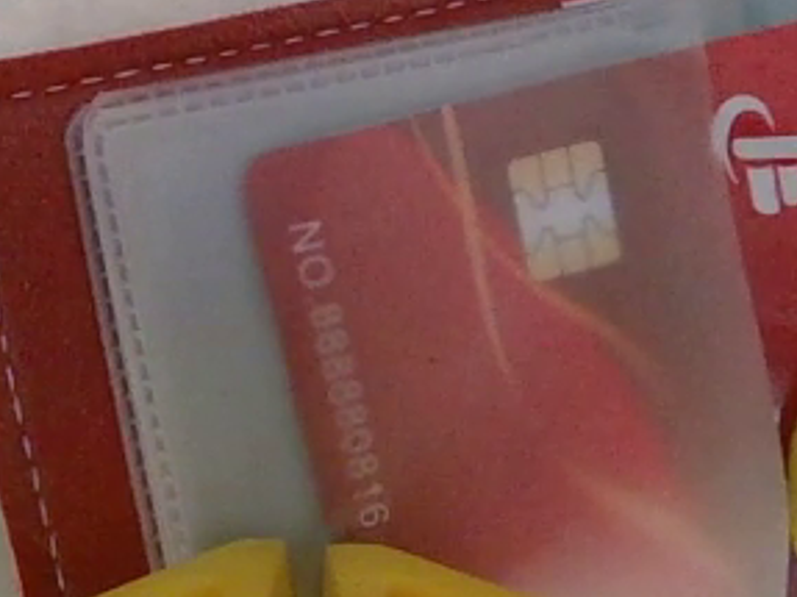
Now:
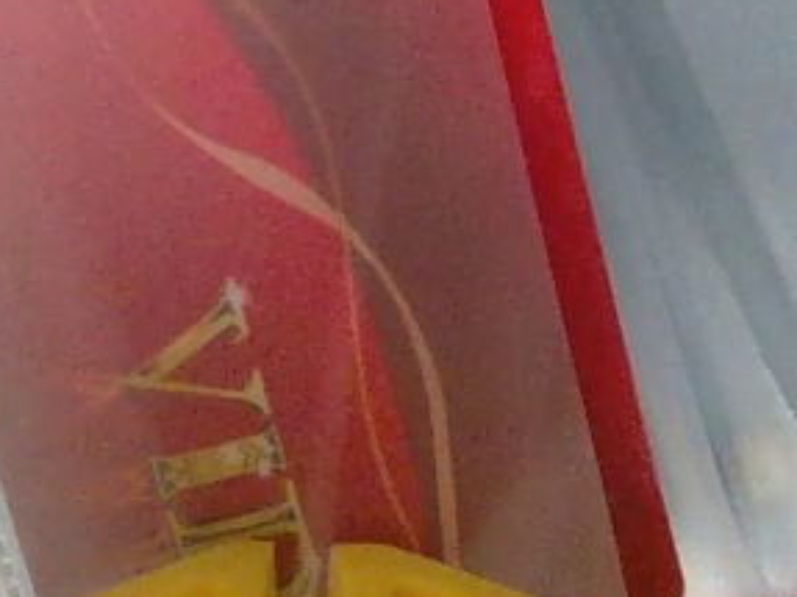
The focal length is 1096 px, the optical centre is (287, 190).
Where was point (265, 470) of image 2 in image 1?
out of view
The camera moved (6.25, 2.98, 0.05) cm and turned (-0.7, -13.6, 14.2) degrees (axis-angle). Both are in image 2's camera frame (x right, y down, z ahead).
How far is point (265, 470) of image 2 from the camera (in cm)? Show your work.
Same point in image 1: out of view, so can't triangulate
Depth by eye ≈ 9.4 cm
